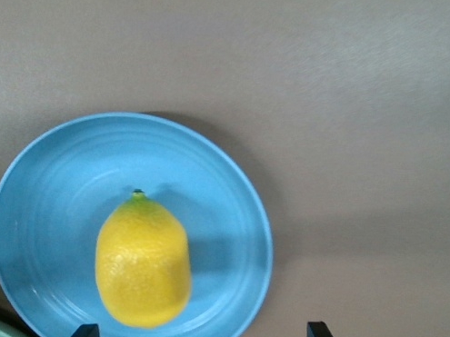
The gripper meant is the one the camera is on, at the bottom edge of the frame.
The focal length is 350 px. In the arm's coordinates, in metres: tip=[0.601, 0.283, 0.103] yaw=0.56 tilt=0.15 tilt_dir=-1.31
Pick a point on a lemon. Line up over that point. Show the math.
Lemon: at (144, 271)
Going straight down, the gripper lands at: (217, 247)
Error right in the picture ≈ -0.039 m
Error up in the picture ≈ 0.007 m, after correcting for the viewing angle (in raw pixels, the point is below the landing spot)
Picture right, in the arm's axes = (cos(yaw), sin(yaw)) = (cos(0.56), sin(0.56)) = (0.847, 0.531)
Picture up, in the arm's axes = (-sin(yaw), cos(yaw)) = (-0.531, 0.847)
Move = error right × picture right + error up × picture up = -0.039 × (0.847, 0.531) + 0.007 × (-0.531, 0.847) = (-0.037, -0.015) m
Target = tip + move = (0.601, 0.283) + (-0.037, -0.015) = (0.564, 0.268) m
Length of the move = √((-0.037)² + (-0.015)²) = 0.040 m
Lined up to begin with (within 0.02 m)? 0.040 ≥ 0.02, so no
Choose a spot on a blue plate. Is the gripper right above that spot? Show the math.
Blue plate: at (71, 177)
Going straight down, the gripper lands at: (217, 247)
Error right in the picture ≈ -0.101 m
Error up in the picture ≈ 0.052 m
Picture right, in the arm's axes = (cos(yaw), sin(yaw)) = (cos(0.56), sin(0.56)) = (0.847, 0.531)
Picture up, in the arm's axes = (-sin(yaw), cos(yaw)) = (-0.531, 0.847)
Move = error right × picture right + error up × picture up = -0.101 × (0.847, 0.531) + 0.052 × (-0.531, 0.847) = (-0.113, -0.010) m
Target = tip + move = (0.601, 0.283) + (-0.113, -0.010) = (0.488, 0.273) m
Length of the move = √((-0.113)² + (-0.010)²) = 0.113 m
Lined up (within 0.02 m)? 0.113 ≥ 0.02, so no
